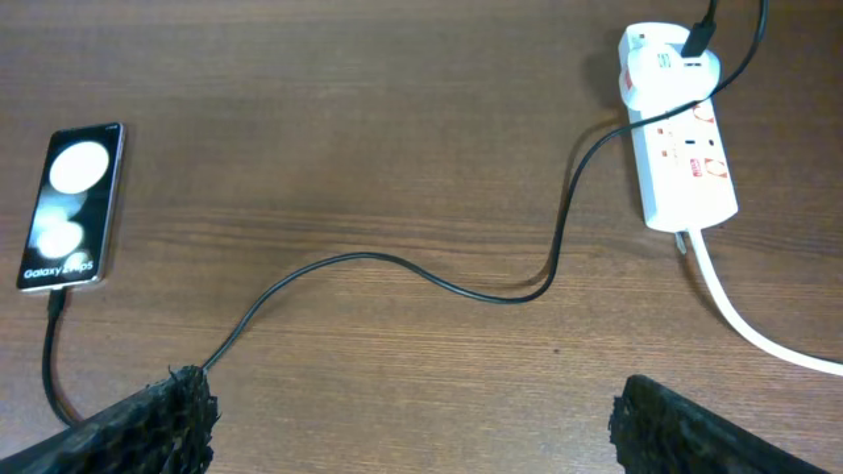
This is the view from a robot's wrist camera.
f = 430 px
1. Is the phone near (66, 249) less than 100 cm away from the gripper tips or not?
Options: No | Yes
Yes
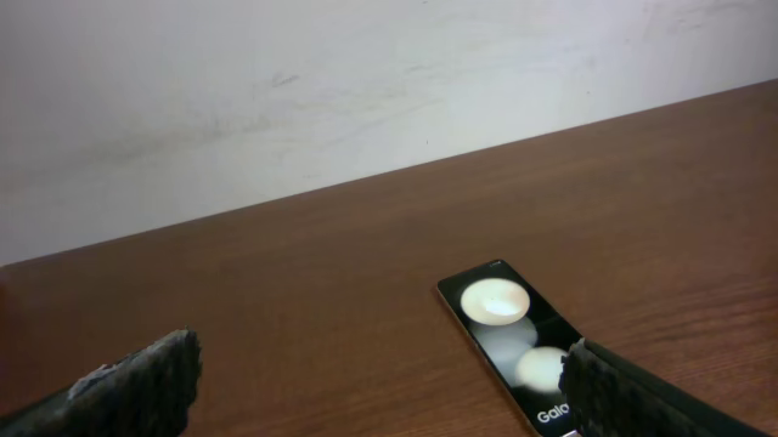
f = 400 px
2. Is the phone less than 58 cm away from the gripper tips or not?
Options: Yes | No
Yes
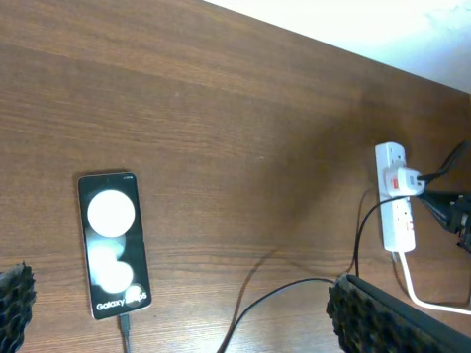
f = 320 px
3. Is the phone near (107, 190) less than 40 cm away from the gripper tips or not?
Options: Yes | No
Yes
